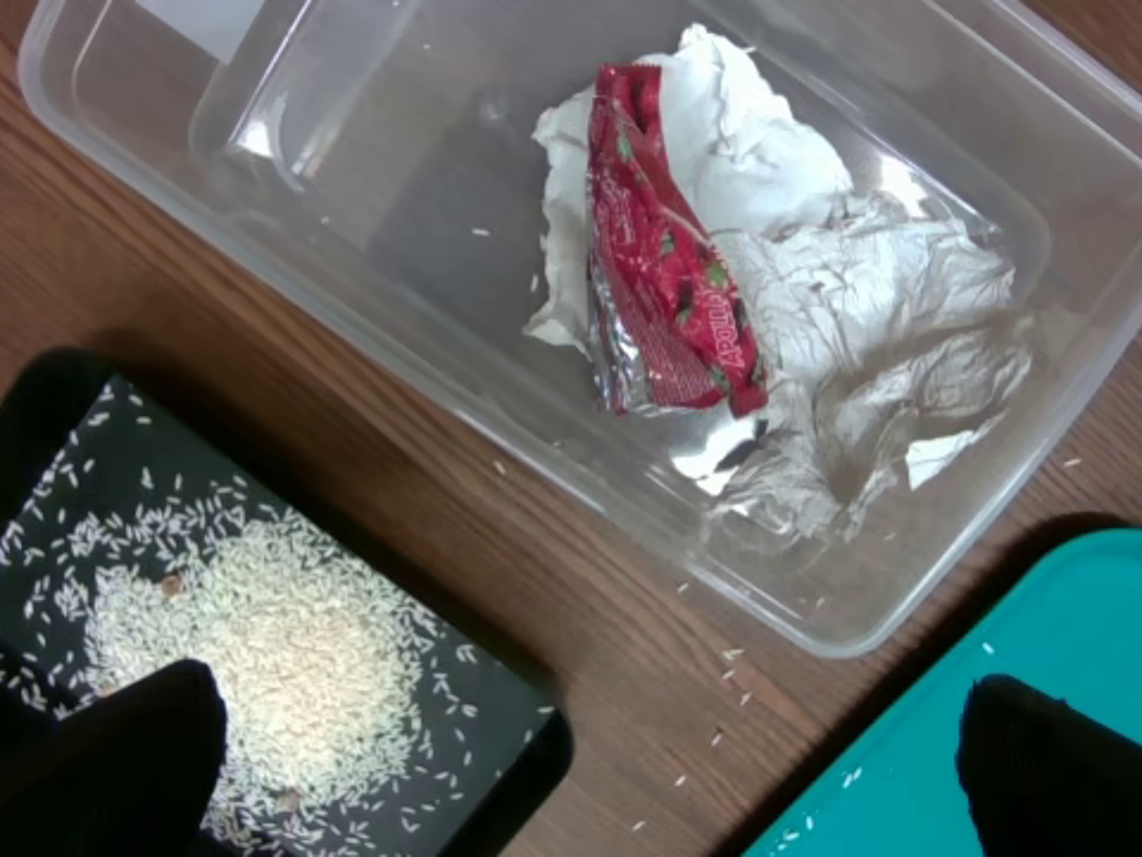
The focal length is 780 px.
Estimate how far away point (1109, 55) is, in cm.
31.1
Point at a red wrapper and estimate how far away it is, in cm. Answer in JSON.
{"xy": [679, 358], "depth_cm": 28.0}
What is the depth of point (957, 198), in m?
0.309
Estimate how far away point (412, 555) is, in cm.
34.7
